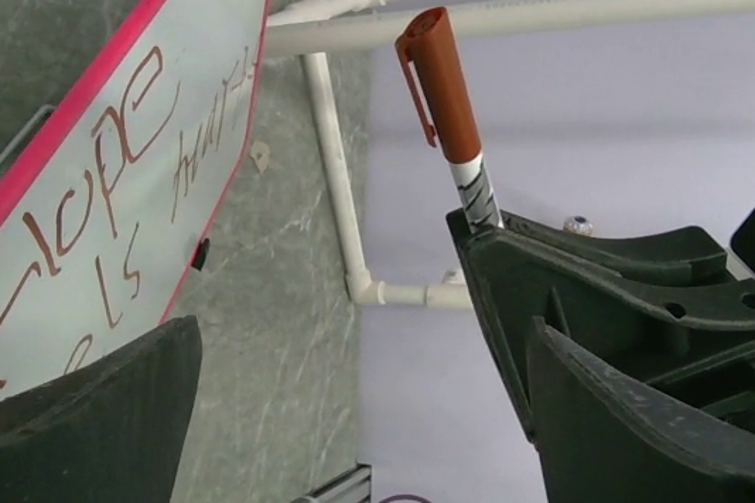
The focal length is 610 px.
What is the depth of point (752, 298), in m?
0.221
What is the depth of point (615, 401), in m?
0.095
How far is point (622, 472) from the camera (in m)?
0.088
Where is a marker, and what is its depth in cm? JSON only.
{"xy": [426, 45], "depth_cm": 14.4}
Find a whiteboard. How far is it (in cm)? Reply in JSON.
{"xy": [54, 279], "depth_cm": 22.7}
